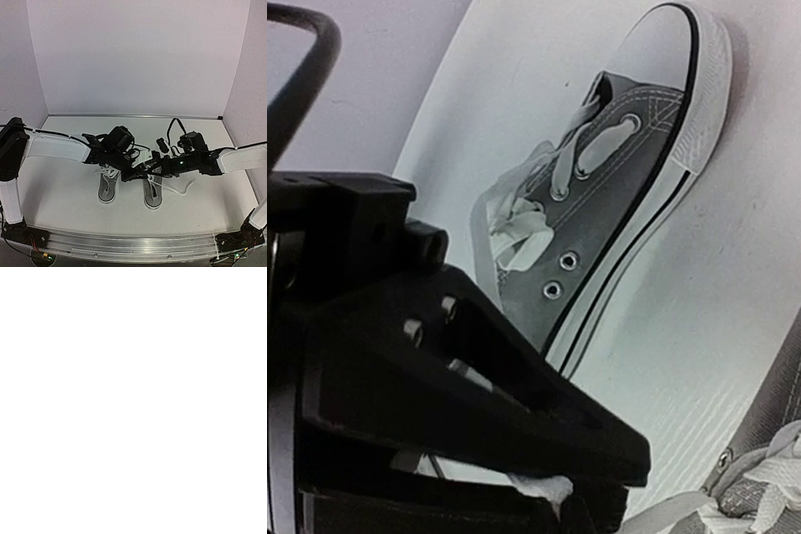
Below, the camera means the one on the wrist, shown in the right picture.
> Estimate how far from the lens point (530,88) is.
14.8 inches
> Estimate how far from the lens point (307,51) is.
20.6 inches
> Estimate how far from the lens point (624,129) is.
7.9 inches
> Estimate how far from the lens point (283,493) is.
3.5 inches
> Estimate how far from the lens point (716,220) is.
8.2 inches
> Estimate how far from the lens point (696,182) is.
8.7 inches
